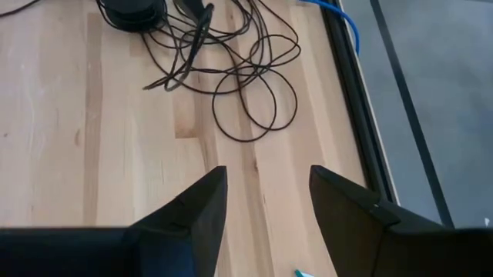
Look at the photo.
How far back from the lens is the black frame rail @ x=350, y=85?
(A) 333 mm (B) 214 mm
-> A
Camera view: the black frame rail @ x=350, y=85 left or right of the gripper?
(A) left (B) right
-> B
Determine the vertical component, in the gripper camera image, of the black frame rail @ x=350, y=85's offset from the gripper's pointing line. (Unit: mm) Roughly is fine.
-> 3 mm up
